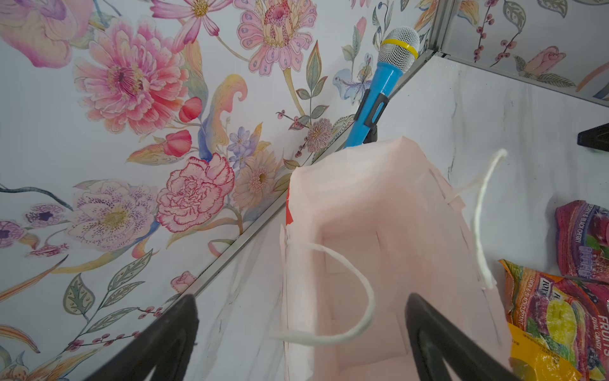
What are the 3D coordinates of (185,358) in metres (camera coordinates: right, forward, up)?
(-0.047, 0.086, -0.065)

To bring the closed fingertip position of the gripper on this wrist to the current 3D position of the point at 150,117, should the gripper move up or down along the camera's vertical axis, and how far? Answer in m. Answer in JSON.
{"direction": "up", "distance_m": 0.135}

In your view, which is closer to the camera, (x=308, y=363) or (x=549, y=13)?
(x=308, y=363)

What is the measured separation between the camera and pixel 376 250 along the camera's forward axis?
0.42 metres

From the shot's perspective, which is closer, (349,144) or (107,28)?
(107,28)

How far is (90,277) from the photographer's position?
0.34 meters

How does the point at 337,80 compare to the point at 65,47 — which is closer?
the point at 65,47

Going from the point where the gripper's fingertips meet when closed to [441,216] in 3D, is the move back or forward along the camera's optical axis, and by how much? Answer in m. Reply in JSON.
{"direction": "forward", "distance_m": 0.111}

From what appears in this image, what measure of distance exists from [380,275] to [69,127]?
0.48 metres

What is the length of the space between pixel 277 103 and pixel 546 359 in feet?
1.63

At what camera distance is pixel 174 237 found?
410mm

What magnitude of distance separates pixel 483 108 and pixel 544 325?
1.360ft

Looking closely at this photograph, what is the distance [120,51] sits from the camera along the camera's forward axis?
0.23 metres

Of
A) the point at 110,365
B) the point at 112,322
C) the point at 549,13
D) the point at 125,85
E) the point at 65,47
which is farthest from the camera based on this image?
the point at 549,13

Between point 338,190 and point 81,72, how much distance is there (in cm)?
30.2

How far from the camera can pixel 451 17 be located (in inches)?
23.40

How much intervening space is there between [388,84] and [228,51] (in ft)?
0.76

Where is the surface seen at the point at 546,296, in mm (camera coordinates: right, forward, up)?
(347, 303, -147)

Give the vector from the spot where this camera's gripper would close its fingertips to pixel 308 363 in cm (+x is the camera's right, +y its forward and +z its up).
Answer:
(0.6, 6.7, -7.4)

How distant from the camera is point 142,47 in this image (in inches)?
9.57

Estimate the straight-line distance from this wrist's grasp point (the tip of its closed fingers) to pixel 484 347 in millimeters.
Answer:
148

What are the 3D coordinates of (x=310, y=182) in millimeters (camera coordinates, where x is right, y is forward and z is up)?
(11, 253, 3)

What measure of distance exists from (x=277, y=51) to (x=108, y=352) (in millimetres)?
647

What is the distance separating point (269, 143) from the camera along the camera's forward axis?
1.481 feet

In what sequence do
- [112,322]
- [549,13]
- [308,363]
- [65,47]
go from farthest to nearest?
1. [549,13]
2. [112,322]
3. [65,47]
4. [308,363]

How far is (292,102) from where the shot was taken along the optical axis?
441 mm

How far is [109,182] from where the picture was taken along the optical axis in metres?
0.29
